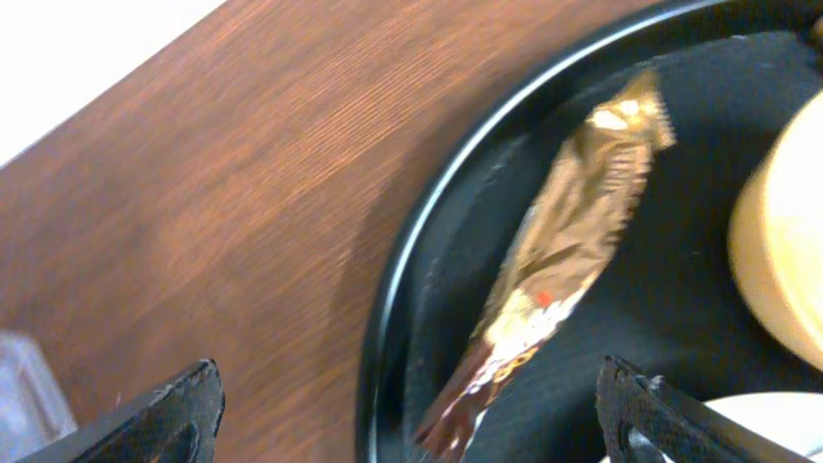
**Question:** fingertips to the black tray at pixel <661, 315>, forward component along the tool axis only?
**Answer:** around 0.071 meters

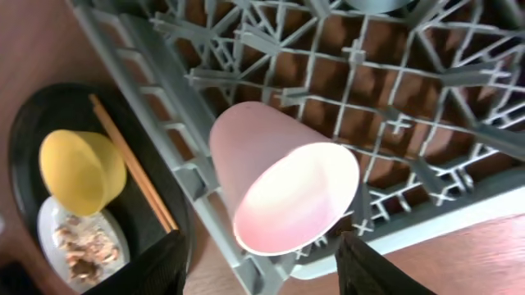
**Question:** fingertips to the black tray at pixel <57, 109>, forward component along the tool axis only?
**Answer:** around 0.308 meters

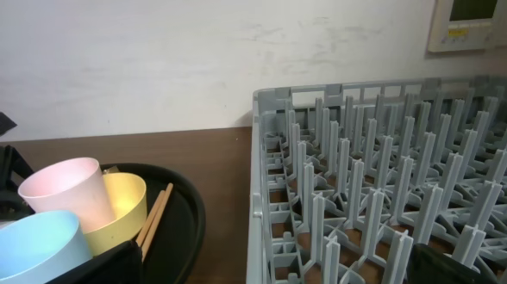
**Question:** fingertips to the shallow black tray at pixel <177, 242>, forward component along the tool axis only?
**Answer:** around 0.182 meters

